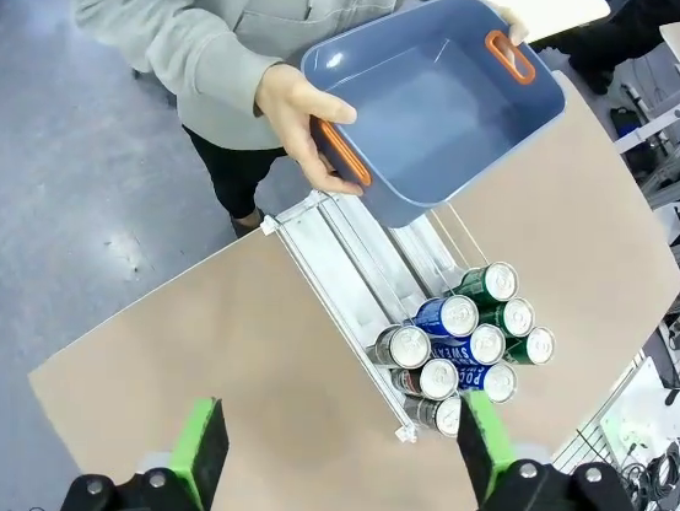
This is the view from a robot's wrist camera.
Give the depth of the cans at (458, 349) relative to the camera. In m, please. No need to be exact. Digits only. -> 0.55
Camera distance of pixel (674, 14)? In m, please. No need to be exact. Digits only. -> 1.33
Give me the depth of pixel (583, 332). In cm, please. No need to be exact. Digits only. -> 73
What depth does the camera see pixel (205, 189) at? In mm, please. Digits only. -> 1526
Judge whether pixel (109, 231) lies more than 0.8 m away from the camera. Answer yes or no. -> Yes
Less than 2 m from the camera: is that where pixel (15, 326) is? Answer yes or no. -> Yes
